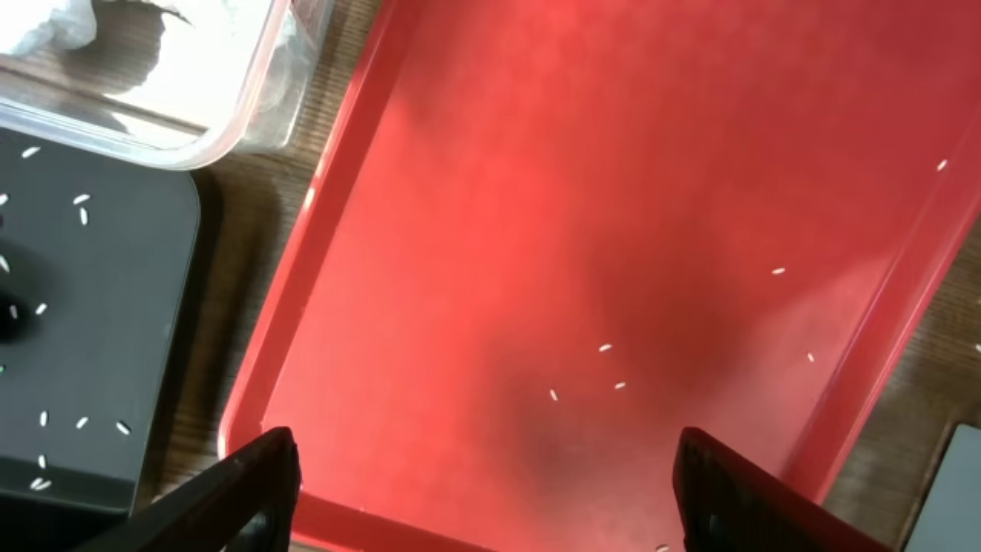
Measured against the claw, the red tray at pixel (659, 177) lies right.
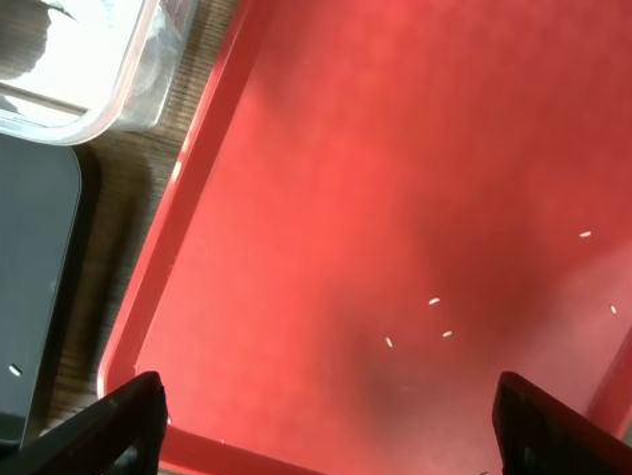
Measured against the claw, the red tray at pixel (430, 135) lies right.
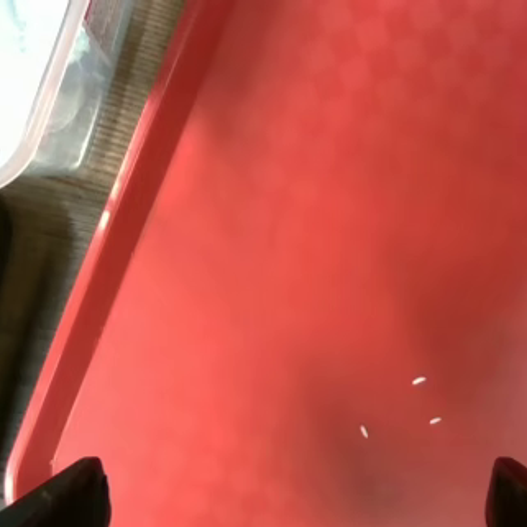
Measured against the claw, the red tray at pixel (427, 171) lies right.
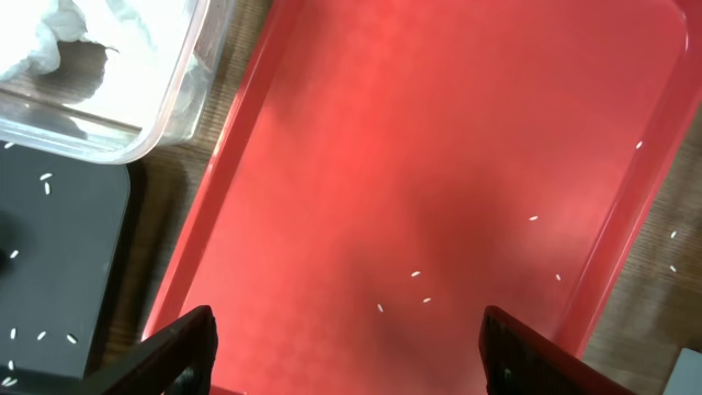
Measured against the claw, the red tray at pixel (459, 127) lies right.
